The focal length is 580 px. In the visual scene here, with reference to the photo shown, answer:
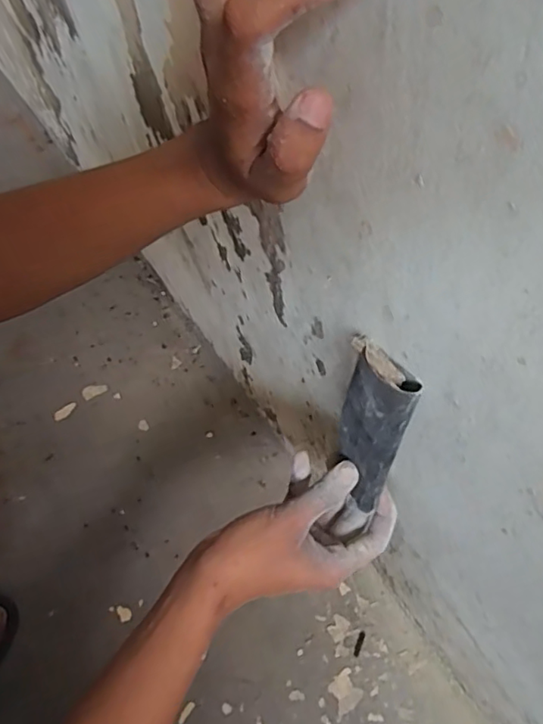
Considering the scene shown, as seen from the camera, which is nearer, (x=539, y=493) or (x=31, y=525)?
(x=539, y=493)

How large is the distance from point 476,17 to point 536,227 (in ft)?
0.234

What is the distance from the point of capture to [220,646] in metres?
0.607

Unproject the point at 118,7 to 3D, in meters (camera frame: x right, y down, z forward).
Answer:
(-0.118, -0.276, 0.454)

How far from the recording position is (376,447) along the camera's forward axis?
0.367 metres

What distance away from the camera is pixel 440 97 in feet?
0.679

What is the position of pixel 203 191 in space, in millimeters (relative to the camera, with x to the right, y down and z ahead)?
(-36, -93, 318)

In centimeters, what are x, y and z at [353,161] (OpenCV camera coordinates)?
(4.0, -9.7, 27.7)

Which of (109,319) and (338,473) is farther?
(109,319)

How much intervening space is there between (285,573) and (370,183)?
0.842ft

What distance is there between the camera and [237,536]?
0.398 meters

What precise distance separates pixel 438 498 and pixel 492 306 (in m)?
0.196

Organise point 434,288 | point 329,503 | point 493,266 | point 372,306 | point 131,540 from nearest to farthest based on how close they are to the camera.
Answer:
point 493,266
point 434,288
point 372,306
point 329,503
point 131,540

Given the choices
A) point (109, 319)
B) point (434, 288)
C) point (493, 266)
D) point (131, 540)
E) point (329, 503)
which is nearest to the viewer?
point (493, 266)

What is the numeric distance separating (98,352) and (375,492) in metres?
0.531

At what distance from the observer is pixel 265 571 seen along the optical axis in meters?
0.388

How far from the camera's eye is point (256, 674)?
594 millimetres

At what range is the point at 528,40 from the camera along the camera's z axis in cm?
16.4

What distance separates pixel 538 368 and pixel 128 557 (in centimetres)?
55.2

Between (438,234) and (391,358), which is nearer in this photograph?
(438,234)

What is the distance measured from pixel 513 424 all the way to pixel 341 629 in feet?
1.376

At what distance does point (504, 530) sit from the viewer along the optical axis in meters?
0.337

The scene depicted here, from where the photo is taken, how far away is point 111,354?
821 millimetres
